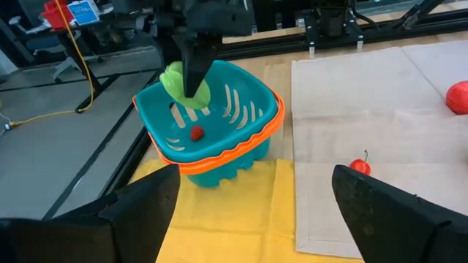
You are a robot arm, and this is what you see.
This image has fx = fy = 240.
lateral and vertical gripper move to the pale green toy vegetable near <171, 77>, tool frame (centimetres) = left by 9 and up by 2
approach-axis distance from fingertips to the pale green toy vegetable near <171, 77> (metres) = 0.21
